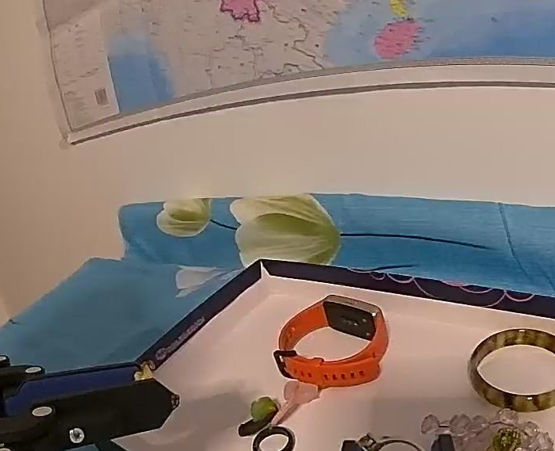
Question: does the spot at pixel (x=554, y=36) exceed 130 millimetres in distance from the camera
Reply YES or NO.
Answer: YES

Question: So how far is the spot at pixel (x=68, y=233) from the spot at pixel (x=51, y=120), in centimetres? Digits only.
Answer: 19.9

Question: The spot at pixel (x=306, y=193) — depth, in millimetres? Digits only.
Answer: 451

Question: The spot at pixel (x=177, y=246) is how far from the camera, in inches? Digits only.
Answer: 21.7

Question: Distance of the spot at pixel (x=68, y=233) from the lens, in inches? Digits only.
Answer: 30.7

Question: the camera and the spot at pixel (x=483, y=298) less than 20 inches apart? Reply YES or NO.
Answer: YES

